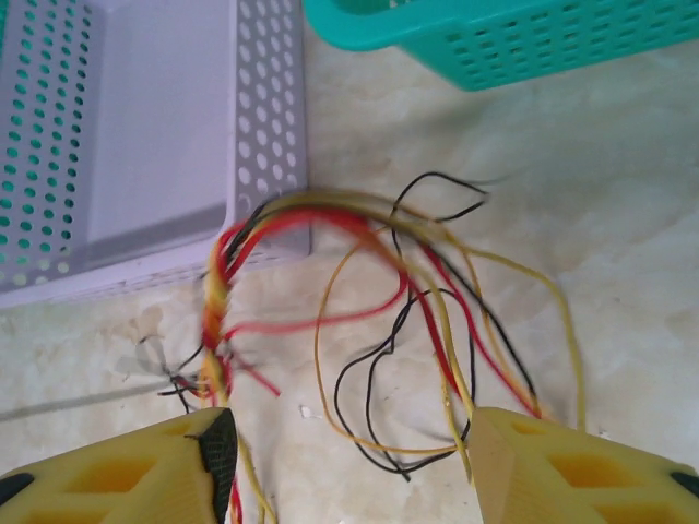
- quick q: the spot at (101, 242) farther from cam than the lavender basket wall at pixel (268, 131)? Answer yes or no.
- yes
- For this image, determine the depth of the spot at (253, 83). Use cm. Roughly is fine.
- roughly 23 cm
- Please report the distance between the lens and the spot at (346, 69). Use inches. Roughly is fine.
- roughly 11 in
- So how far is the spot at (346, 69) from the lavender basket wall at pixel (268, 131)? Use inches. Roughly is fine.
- roughly 4 in
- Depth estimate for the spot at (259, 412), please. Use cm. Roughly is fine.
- roughly 27 cm
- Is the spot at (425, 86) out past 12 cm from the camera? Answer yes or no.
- yes
